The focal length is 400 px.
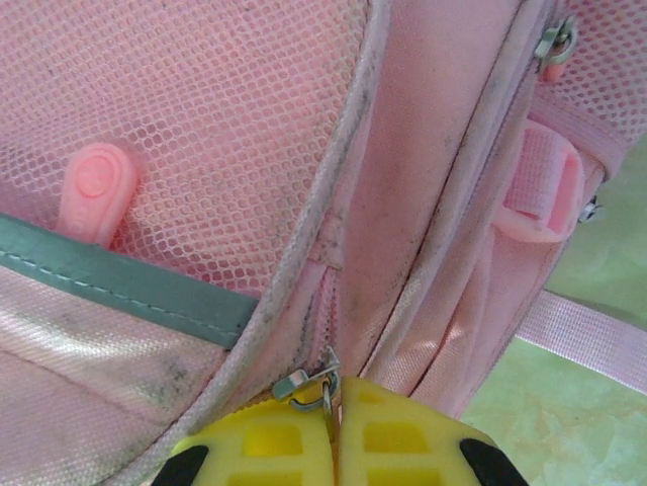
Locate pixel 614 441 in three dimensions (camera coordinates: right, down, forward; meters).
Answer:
(0.134, 0.092, 0.181)

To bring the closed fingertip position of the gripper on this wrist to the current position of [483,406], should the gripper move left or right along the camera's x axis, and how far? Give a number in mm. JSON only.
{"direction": "right", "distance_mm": 74}

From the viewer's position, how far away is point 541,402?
0.185 meters

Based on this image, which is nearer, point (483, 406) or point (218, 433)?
point (218, 433)

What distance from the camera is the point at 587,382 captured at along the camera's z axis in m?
0.183

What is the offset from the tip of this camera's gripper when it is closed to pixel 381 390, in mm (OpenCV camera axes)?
(10, -5, -10)

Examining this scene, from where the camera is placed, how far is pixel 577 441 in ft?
0.598

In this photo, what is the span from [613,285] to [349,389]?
0.164 meters

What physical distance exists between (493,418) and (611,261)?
9.3cm

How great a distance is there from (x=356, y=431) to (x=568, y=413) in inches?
6.54

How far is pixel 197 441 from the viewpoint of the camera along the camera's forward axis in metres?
0.065

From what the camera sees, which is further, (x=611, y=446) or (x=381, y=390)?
(x=611, y=446)

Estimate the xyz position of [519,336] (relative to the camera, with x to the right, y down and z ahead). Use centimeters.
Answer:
(9.1, 4.4, 18.5)

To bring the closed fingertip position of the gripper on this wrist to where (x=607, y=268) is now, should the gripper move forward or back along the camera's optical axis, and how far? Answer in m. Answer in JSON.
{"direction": "forward", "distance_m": 0.091}

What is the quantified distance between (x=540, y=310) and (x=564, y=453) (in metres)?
0.068

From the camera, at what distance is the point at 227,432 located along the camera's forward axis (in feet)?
0.221

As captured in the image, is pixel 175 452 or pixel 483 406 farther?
pixel 483 406

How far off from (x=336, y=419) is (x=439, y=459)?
20mm

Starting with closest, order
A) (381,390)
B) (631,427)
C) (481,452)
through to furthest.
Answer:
1. (481,452)
2. (381,390)
3. (631,427)

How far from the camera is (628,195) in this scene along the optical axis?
0.183 meters

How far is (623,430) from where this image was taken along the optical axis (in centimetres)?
18.1

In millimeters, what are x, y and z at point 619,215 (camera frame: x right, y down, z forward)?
(138, -13, 184)

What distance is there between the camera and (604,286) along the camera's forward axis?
7.23 inches

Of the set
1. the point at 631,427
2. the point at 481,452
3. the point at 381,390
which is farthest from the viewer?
the point at 631,427

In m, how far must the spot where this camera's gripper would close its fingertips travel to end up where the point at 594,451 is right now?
0.163

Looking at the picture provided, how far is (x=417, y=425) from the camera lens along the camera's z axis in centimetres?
6.9

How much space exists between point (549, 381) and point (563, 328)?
2.6 centimetres
